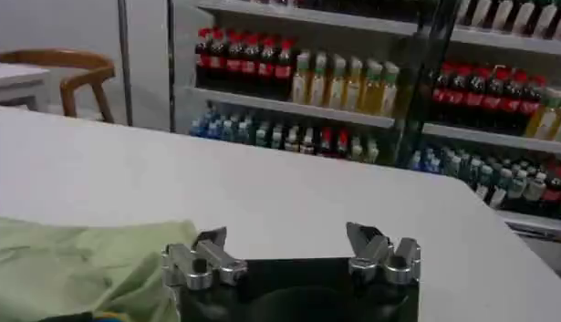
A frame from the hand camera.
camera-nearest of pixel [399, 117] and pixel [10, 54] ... pixel [399, 117]
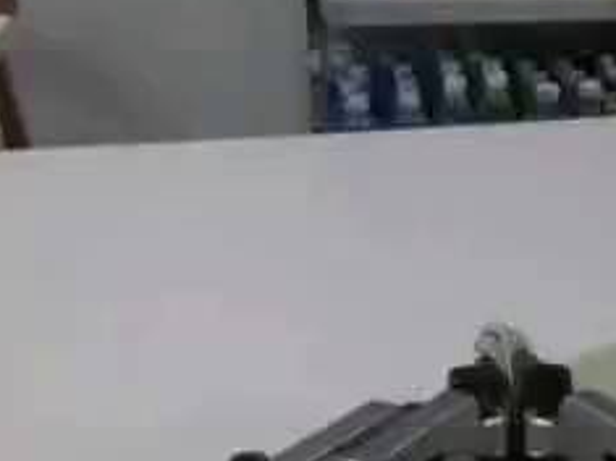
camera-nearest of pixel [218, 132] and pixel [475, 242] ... pixel [475, 242]
